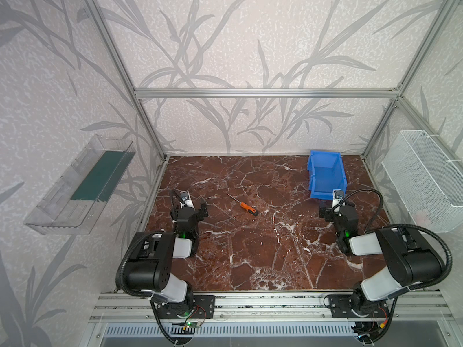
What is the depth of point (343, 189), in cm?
98.4
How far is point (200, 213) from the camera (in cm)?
85.5
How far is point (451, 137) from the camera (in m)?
0.74
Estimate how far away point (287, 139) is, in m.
1.21
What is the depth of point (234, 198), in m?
1.04
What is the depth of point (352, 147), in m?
1.25
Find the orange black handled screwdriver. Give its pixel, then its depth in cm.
(249, 209), 97.9 cm
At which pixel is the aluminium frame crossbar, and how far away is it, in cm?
(391, 93), 96.0 cm
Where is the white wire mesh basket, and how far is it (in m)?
(434, 194), 0.656 m
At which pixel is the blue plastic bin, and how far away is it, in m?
(326, 172), 1.148 m
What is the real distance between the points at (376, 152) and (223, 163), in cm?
86.2
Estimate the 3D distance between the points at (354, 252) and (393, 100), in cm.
74.1
